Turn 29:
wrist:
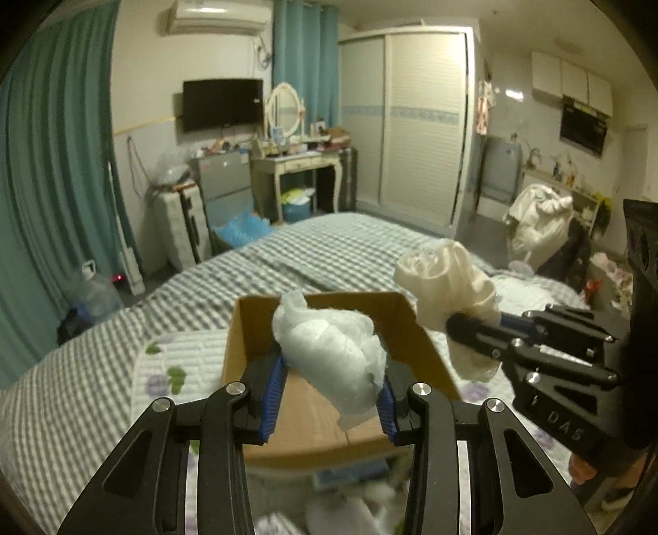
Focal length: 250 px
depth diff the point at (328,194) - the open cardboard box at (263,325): 2.17 m.
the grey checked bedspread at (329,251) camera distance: 0.59 m.
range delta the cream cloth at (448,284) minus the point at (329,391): 0.04 m.
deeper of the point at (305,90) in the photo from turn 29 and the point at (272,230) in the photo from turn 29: The point at (305,90) in the photo from turn 29.
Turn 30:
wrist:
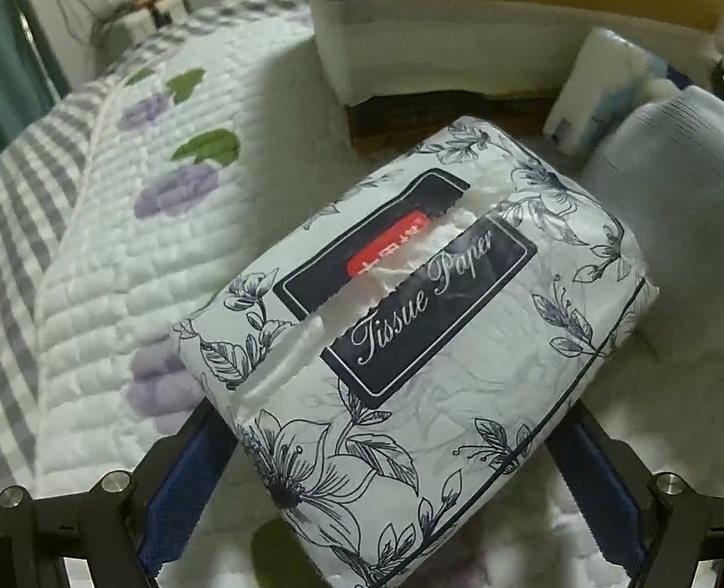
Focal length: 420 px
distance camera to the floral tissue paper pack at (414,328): 0.08 m.
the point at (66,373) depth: 0.14 m.
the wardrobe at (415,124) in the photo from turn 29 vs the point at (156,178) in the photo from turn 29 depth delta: 0.49 m.
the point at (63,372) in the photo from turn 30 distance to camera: 0.14 m.
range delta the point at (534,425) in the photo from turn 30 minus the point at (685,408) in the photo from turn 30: -0.03 m.
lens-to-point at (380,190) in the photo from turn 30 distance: 0.10 m.
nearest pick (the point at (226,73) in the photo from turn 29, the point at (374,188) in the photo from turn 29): The point at (226,73) in the photo from turn 29.
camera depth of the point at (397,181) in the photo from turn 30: 0.10 m.
